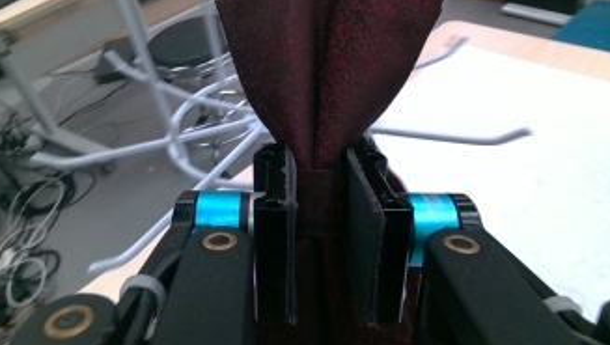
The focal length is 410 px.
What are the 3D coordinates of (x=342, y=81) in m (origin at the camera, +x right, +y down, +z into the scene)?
(0.009, -0.022, 0.096)

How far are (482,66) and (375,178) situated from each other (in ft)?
1.824

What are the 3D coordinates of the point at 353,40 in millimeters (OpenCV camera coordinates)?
(11, -31, 94)

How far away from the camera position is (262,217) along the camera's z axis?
0.078 m

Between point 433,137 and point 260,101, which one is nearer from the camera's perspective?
point 260,101

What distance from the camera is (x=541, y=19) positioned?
1962 mm

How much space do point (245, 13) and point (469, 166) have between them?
396 millimetres

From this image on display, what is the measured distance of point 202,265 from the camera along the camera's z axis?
6.5 cm

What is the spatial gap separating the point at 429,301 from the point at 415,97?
1.611 feet

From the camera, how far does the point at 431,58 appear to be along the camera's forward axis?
1.986 feet

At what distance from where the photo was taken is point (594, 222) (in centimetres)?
37.7

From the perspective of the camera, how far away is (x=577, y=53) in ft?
1.963

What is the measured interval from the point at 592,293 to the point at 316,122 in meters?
0.334

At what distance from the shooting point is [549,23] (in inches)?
76.60

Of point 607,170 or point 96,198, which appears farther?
point 96,198

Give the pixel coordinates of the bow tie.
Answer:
(329, 56)

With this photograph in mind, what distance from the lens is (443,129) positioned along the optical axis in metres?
0.487

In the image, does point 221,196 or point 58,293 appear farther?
point 58,293
